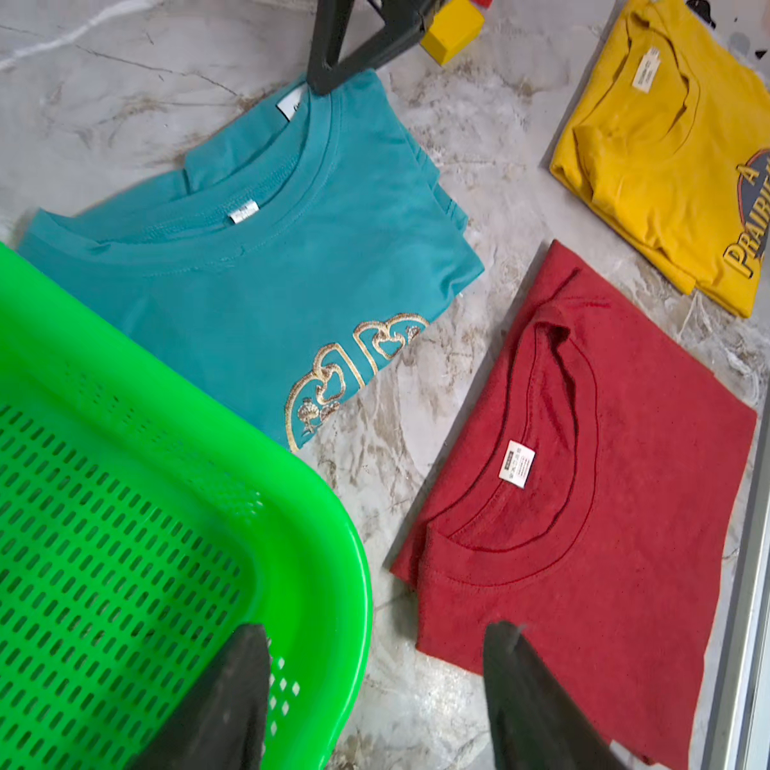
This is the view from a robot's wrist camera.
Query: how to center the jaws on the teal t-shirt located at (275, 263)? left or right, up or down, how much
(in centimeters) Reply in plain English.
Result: Move the gripper 7 cm left and 3 cm up.
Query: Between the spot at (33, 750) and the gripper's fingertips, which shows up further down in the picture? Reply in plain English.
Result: The spot at (33, 750) is further down in the picture.
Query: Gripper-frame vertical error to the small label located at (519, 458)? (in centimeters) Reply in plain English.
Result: The gripper's vertical error to the small label located at (519, 458), expressed in its own frame, is 8 cm down.
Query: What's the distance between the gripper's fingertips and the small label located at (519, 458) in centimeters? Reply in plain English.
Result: 22 cm in a straight line.
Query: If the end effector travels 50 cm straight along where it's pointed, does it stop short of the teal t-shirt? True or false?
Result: false
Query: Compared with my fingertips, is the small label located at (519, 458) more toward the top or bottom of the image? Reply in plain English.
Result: The small label located at (519, 458) is closer to the top edge than the fingertips.
